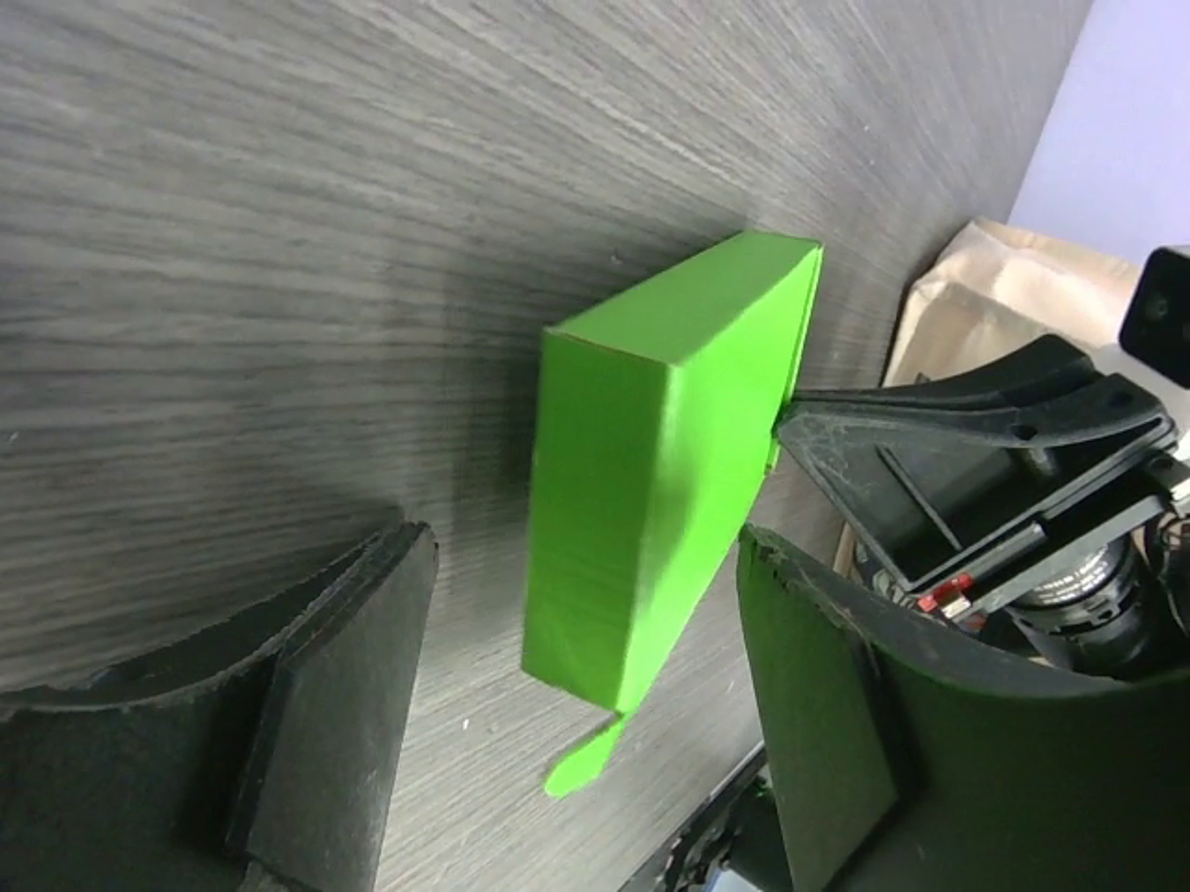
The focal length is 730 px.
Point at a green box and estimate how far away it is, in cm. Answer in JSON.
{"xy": [666, 381], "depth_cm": 12.6}
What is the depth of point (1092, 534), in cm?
24.0
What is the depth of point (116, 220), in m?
0.089
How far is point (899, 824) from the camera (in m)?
0.074
